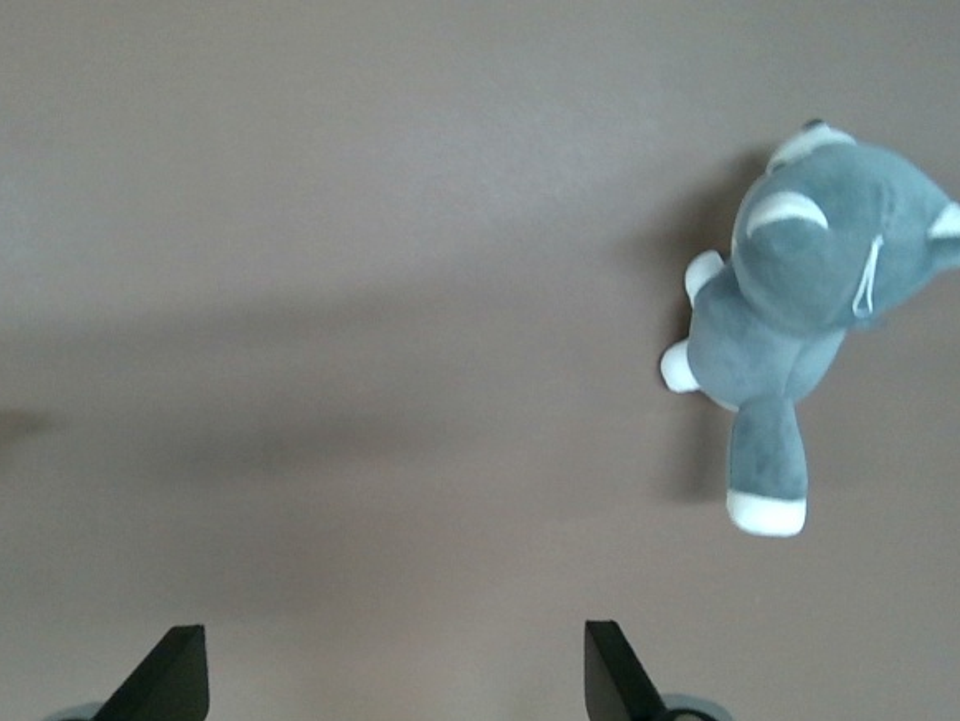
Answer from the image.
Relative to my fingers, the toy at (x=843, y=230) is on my right.
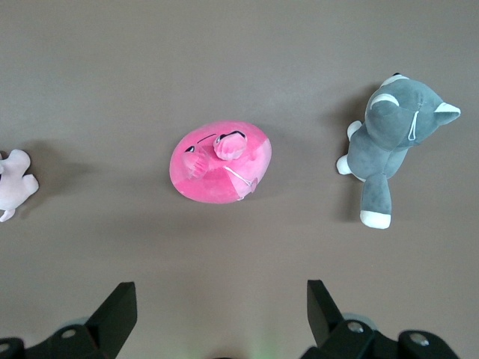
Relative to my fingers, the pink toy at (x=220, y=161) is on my left.
